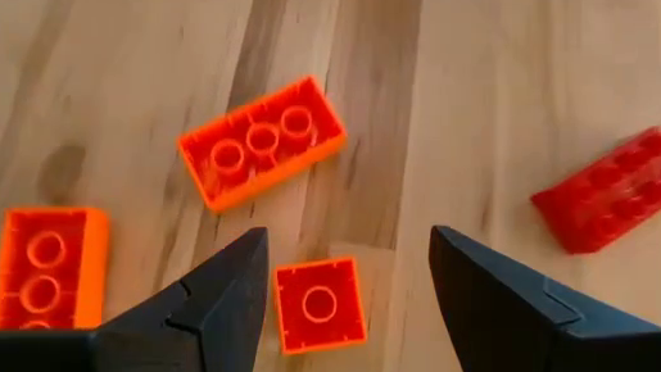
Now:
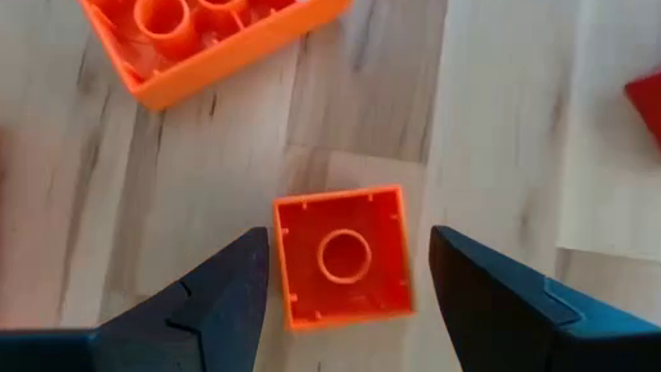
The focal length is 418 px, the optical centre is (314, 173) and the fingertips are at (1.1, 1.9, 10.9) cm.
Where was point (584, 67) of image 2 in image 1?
[502, 185]
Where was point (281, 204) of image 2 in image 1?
[279, 270]
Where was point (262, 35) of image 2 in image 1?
[287, 168]
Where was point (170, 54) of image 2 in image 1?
[230, 180]
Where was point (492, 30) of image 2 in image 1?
[437, 162]
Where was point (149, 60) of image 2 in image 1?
[217, 184]
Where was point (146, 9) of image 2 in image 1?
[218, 153]
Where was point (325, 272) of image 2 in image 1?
[307, 315]
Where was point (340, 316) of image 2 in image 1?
[317, 344]
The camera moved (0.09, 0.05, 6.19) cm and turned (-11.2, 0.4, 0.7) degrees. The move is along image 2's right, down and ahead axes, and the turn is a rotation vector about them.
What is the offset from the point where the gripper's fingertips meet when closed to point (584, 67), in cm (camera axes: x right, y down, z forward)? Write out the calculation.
Same point in image 1: (502, 185)
Lens distortion: small
Without the rotation = (502, 185) rotated by (11.2, -0.4, -0.7) degrees = (501, 100)
Parallax in x = 501 - 584 = -83 px
Pixels from centre = 501 - 314 = 187 px
Depth = (focal length * move right - pixels from centre * move ahead) / parallax = (418 * 0.09 - 187 * 6.19) / (-83) = (37.62 - 1157.53) / (-83) = -1119.91 / (-83) = 13.5 cm
Right of the camera = (x - centre x) * depth / focal length = (584 - 314) * 13.5 / 418 = 8.7 cm
Down from the camera = (y - centre y) * depth / focal length = (67 - 173) * 13.5 / 418 = -3.4 cm
Offset = (right, down, depth) - fingertips = (8.7, -3.4, 13.5) - (1.1, 1.9, 10.9) = (7.6, -5.3, 2.6) cm
Between the fingers? no
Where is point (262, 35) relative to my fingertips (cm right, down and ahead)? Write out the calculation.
Same point in image 1: (287, 168)
Lens distortion: small
Without the rotation = (287, 168) rotated by (11.2, -0.4, -0.7) degrees = (283, 85)
Parallax in y = 85 - 35 = 50 px
Pixels from centre = 85 - 173 = -88 px
Depth = (focal length * move down - pixels from centre * move ahead) / parallax = (418 * 0.05 - (-88) * 6.19) / 50 = (20.9 - (-544.72)) / 50 = 565.62 / 50 = 11.3 cm
Right of the camera = (x - centre x) * depth / focal length = (262 - 314) * 11.3 / 418 = -1.4 cm
Down from the camera = (y - centre y) * depth / focal length = (35 - 173) * 11.3 / 418 = -3.7 cm
Offset = (right, down, depth) - fingertips = (-1.4, -3.7, 11.3) - (1.1, 1.9, 10.9) = (-2.5, -5.6, 0.4) cm
Between the fingers? no
